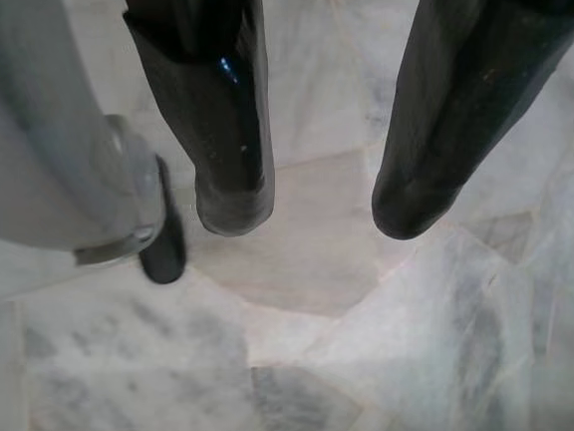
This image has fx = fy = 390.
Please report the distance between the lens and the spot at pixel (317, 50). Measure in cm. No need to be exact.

63 centimetres

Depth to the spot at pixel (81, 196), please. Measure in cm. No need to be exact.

18 centimetres

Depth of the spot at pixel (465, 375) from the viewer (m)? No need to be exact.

0.63 metres

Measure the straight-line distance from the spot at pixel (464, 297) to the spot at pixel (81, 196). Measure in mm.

625 millimetres

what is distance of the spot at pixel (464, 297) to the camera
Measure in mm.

644 millimetres

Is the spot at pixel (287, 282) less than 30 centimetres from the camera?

no

